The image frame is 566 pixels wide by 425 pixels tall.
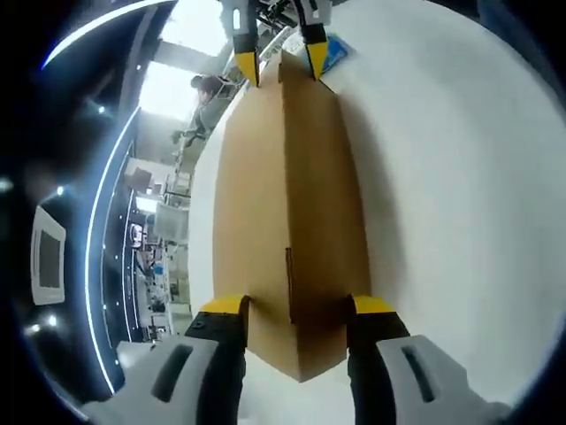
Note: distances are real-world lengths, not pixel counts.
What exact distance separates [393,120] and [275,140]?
127 mm

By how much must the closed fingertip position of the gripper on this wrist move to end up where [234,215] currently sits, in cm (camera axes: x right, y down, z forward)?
(-4.8, -4.9, 3.1)

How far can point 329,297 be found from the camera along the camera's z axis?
0.349 feet

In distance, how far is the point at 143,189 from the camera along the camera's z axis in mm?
2304

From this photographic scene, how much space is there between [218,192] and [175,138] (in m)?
4.442

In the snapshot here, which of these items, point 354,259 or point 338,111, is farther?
point 338,111

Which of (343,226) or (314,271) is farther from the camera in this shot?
(343,226)

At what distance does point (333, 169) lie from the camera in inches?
5.66

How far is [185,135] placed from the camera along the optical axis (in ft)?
9.669

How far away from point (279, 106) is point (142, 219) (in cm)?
314.8

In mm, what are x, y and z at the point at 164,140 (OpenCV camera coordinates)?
(-3559, -2053, 3978)

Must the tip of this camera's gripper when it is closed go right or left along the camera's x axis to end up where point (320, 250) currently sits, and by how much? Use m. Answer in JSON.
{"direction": "right", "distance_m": 0.020}

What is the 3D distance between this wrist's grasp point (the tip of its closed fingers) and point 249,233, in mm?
47

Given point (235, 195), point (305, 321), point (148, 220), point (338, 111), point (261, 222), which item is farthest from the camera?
point (148, 220)

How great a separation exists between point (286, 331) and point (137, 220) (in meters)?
3.145

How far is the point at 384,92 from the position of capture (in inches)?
6.30

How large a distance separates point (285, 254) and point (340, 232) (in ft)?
0.162

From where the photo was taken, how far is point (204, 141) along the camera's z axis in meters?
3.089

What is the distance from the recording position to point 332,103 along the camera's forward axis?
0.183 meters

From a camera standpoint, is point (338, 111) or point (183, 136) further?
point (183, 136)

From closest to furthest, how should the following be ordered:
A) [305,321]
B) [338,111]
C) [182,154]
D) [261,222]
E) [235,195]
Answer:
[305,321] → [261,222] → [235,195] → [338,111] → [182,154]

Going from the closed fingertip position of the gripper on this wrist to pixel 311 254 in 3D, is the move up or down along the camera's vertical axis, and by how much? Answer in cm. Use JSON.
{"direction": "up", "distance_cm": 2.7}

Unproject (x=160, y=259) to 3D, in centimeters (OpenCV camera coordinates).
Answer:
(-354.2, 122.0, 395.2)

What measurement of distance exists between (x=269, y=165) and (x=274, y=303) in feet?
0.292

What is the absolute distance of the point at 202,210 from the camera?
64.7 centimetres

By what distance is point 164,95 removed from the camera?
309.7 cm

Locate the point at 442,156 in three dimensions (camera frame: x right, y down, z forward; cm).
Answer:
(12.7, -4.9, 11.3)
